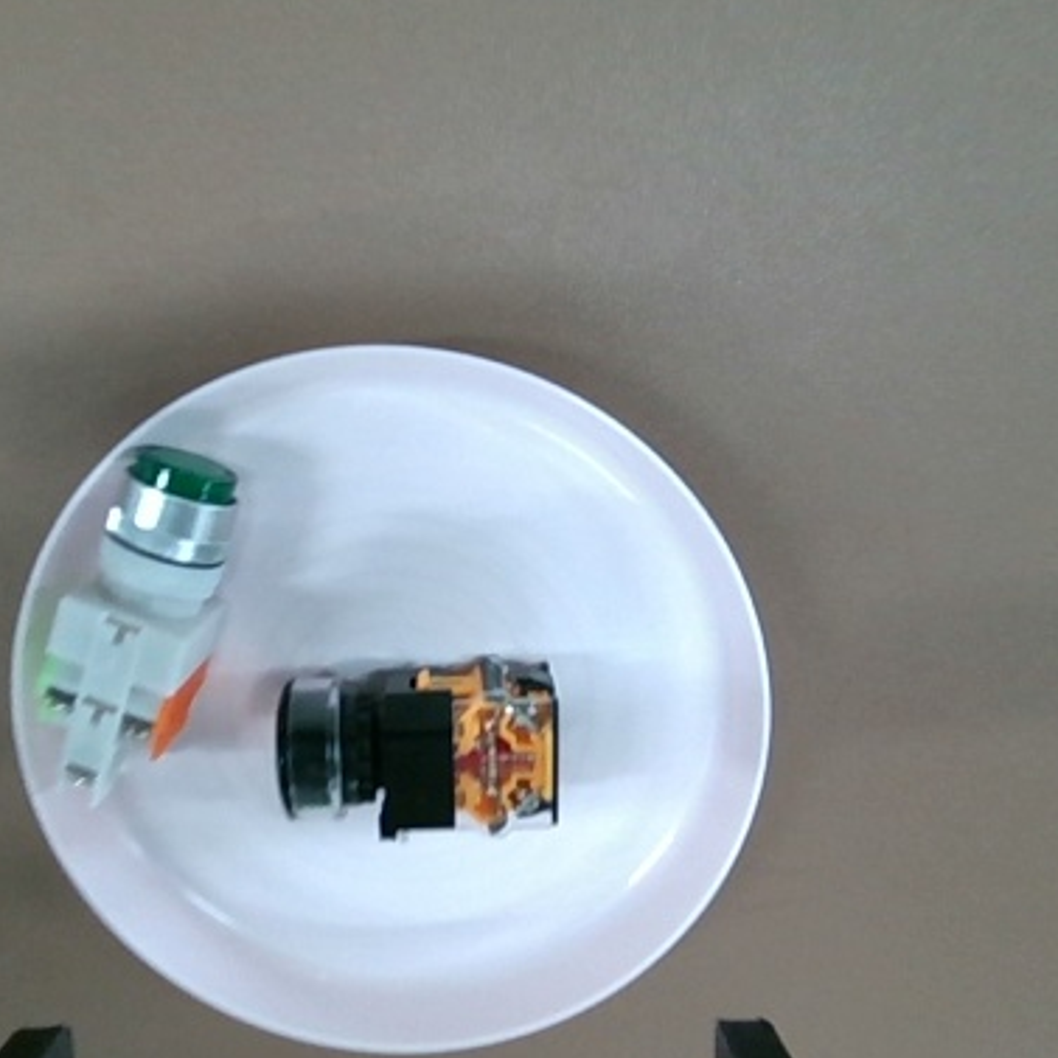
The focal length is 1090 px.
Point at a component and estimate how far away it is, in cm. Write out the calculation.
Pixel: (444, 739)
Endpoints: (279, 755), (557, 741)
Apparent size = sqrt((557 - 279)**2 + (755 - 741)**2) = 278 px
Real size ~ 6.6 cm
Distance = focal length * real size / apparent size = 1090 * 6.6 / 278 = 25.9 cm
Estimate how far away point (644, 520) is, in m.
0.268
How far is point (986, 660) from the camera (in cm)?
27.9
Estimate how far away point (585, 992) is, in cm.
29.2
